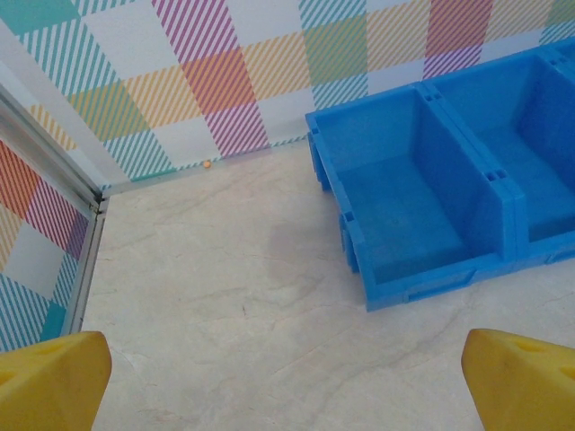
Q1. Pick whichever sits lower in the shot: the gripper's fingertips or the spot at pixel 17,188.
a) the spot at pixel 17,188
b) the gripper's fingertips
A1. b

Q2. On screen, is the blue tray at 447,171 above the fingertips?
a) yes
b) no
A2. a

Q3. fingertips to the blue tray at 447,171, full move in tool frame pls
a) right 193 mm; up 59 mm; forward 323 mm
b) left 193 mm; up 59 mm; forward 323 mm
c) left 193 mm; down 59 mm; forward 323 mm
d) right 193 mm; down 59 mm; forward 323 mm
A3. d

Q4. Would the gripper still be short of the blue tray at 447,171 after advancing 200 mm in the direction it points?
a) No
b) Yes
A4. b

